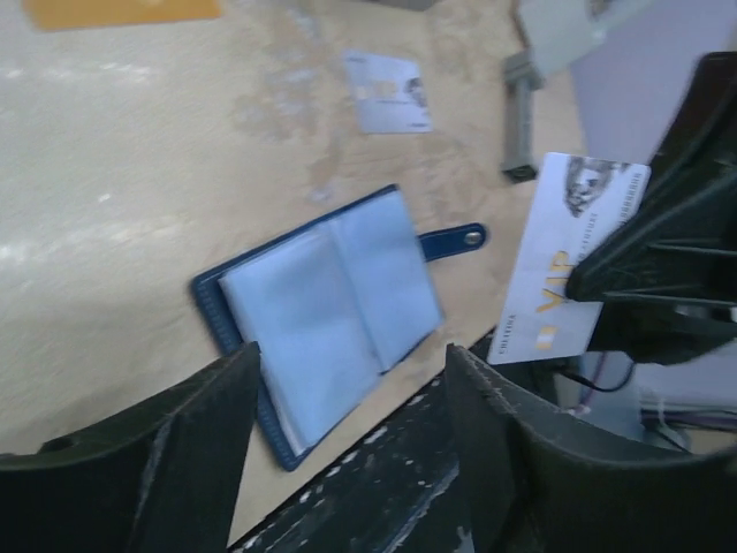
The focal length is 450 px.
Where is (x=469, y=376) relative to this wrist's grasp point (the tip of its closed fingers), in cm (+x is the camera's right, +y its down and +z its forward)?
(3.2, 0.0, -3.5)

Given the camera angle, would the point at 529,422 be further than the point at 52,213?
No

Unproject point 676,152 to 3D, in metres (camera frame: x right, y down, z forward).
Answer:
(0.127, -0.054, 0.188)

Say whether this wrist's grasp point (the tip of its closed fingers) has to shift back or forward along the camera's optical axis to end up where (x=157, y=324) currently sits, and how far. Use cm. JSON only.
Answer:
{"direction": "forward", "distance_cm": 3.2}

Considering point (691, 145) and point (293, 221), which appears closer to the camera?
point (691, 145)

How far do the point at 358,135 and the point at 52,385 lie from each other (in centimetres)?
21.0

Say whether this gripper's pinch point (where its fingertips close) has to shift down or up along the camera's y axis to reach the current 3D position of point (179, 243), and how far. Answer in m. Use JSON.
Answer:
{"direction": "up", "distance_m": 0.040}

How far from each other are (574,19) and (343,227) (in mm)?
423

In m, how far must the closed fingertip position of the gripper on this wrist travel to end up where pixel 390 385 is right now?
0.14

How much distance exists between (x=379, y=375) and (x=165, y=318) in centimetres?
12.8

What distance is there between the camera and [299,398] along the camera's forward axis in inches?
8.53

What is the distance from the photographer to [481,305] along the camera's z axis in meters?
0.38

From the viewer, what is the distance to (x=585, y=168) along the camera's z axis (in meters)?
0.16

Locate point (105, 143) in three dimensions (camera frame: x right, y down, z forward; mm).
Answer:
(-105, -53, 173)

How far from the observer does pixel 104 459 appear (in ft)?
0.20

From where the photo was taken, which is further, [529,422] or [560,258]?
[560,258]

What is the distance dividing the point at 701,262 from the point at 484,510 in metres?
0.16

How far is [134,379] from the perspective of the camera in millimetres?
172

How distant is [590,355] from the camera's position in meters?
0.56

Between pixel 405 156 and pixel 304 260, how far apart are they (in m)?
0.13

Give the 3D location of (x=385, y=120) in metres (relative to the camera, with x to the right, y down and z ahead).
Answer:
(0.006, -0.109, 0.306)

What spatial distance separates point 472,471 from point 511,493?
0.03m

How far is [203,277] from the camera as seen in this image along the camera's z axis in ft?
0.63

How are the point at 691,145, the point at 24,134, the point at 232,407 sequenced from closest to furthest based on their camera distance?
the point at 232,407 → the point at 24,134 → the point at 691,145

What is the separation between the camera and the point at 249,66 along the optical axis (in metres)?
0.23

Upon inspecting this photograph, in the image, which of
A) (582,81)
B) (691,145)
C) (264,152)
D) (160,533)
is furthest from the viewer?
(582,81)

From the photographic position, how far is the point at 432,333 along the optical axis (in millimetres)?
323
